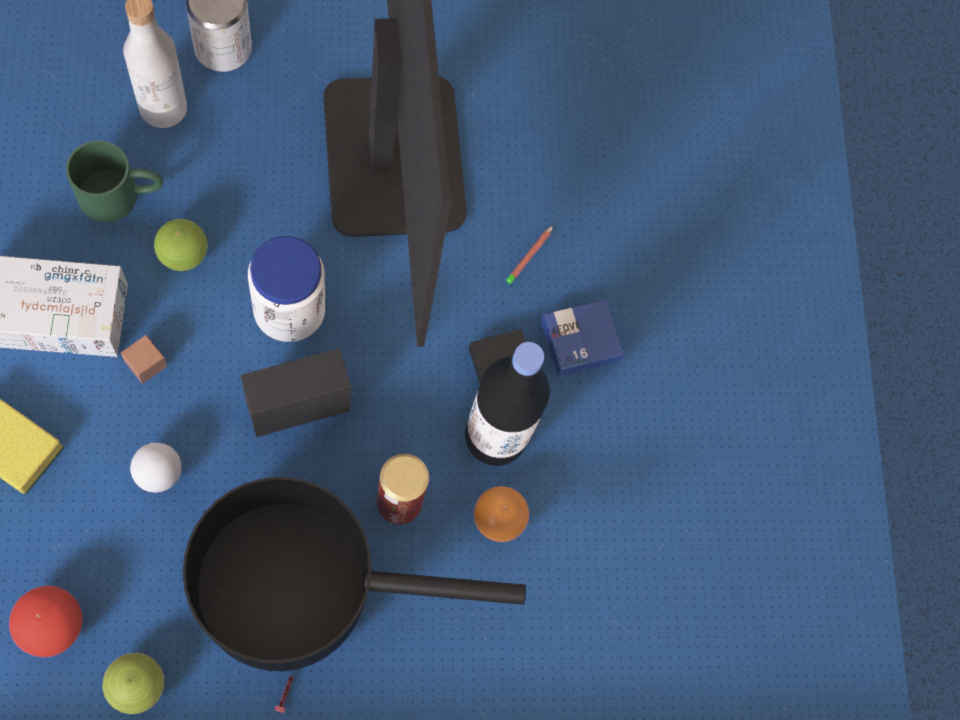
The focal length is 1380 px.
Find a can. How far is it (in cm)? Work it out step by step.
Location: (402, 488)
Endpoints: (379, 484), (424, 493)
Size in pixels = sqrt((424 - 379)**2 + (493 - 484)**2) = 46 px
Real size ~ 5.0 cm
Depth = focal length * real size / size in pixels = 1380 * 5.0 / 46 = 150.0 cm
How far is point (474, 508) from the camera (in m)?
1.61
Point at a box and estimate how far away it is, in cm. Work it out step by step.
Location: (297, 392)
Endpoints: (247, 406), (348, 378)
Size in pixels = sqrt((348 - 247)**2 + (406 - 378)**2) = 105 px
Real size ~ 11.7 cm
Depth = focal length * real size / size in pixels = 1380 * 11.7 / 105 = 153.8 cm
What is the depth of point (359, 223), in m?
1.73
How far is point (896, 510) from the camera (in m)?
2.39
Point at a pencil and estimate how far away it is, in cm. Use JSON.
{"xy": [529, 255], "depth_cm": 174.0}
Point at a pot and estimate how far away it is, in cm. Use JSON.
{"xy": [294, 574], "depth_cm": 158.9}
